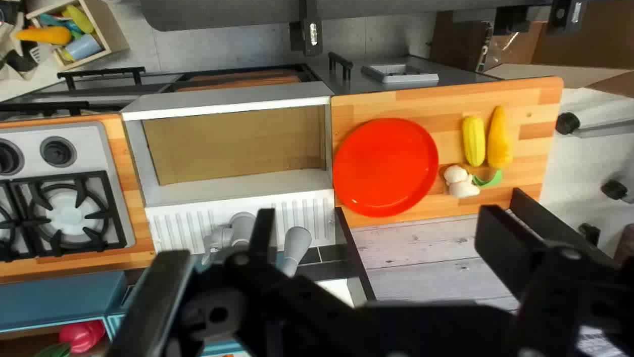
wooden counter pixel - x=391, y=105
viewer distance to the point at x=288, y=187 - 68.1 centimetres
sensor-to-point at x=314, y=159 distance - 73.5 centimetres
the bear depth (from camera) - not visible
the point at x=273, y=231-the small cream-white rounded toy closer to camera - the point at x=273, y=231
